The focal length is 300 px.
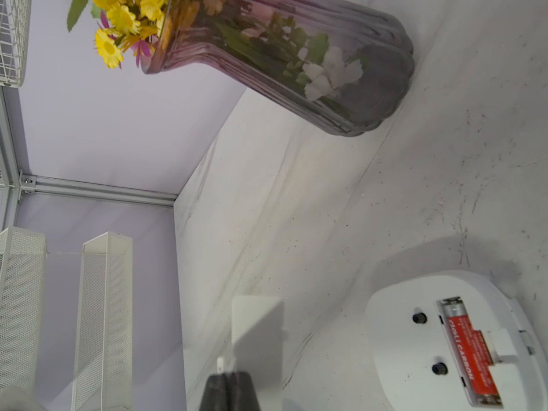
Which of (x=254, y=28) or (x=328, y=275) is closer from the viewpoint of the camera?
(x=254, y=28)

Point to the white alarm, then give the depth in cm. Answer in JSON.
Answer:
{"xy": [403, 398], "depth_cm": 22.1}

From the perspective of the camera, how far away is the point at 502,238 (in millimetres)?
225

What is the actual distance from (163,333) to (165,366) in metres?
0.071

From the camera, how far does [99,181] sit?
0.709m

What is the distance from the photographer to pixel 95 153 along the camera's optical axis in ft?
2.022

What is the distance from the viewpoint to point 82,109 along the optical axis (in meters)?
0.511

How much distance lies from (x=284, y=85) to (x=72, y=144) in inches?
21.52

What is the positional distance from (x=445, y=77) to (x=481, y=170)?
7.8 centimetres

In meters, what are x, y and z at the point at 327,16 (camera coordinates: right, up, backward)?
(0.037, 0.129, -0.235)

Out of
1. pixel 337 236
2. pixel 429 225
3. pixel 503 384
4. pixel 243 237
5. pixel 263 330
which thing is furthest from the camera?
pixel 243 237

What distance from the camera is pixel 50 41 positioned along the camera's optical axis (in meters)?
0.399

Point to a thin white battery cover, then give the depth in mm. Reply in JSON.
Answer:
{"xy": [255, 337], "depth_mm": 95}

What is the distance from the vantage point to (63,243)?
2.095 ft

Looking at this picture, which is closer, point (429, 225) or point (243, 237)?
point (429, 225)

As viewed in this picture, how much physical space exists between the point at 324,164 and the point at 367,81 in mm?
112

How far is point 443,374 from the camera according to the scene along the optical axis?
202 millimetres

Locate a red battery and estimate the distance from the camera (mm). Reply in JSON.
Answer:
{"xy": [469, 352], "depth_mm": 197}

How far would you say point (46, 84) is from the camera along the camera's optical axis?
0.452 m

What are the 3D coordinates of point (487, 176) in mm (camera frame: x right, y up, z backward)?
(146, 18, -236)
